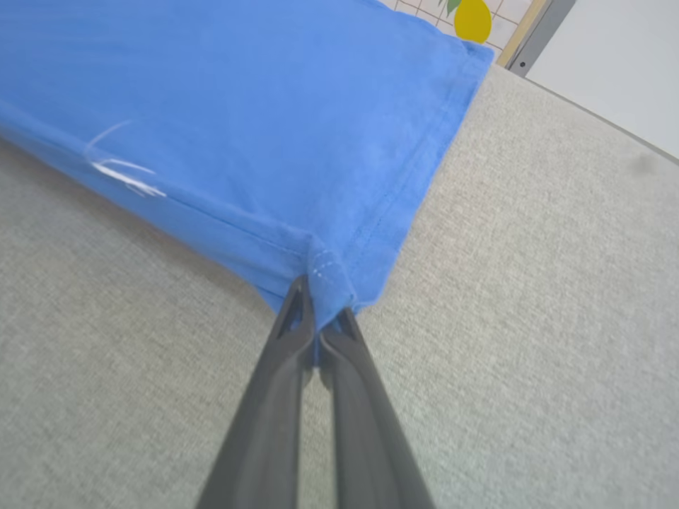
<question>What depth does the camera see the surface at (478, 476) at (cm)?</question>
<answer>The surface at (478, 476) lies at roughly 13.9 centimeters from the camera.</answer>
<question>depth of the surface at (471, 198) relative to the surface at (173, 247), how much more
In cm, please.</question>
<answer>The difference in camera distance, the surface at (471, 198) minus the surface at (173, 247), is 5.7 centimeters.</answer>
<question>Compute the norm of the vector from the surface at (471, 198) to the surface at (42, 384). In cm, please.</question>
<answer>The distance from the surface at (471, 198) to the surface at (42, 384) is 22.2 centimeters.</answer>
